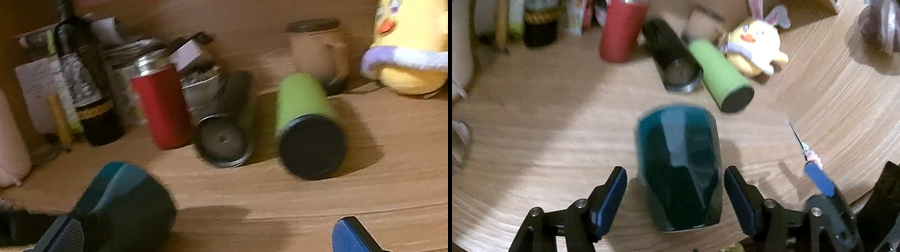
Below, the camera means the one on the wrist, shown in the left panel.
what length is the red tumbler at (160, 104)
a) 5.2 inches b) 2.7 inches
a
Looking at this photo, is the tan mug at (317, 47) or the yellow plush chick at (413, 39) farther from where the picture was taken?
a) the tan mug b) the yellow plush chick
a
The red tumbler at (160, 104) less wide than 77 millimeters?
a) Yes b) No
a
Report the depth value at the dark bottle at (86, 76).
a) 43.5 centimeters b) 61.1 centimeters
a
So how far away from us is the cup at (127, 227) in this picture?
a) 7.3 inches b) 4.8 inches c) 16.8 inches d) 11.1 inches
a
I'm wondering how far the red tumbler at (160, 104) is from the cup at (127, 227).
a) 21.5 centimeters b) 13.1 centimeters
a
